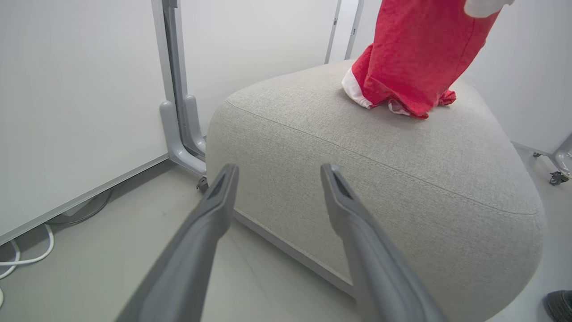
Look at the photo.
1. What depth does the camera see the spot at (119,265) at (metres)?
approximately 0.459 metres
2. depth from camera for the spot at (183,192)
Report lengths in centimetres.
approximately 65.8 centimetres
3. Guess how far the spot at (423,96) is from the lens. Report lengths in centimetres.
approximately 33.0 centimetres
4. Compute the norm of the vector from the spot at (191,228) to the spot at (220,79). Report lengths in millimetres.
approximately 769 millimetres
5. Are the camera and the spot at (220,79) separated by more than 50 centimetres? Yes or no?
yes
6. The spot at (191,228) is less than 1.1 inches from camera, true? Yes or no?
no
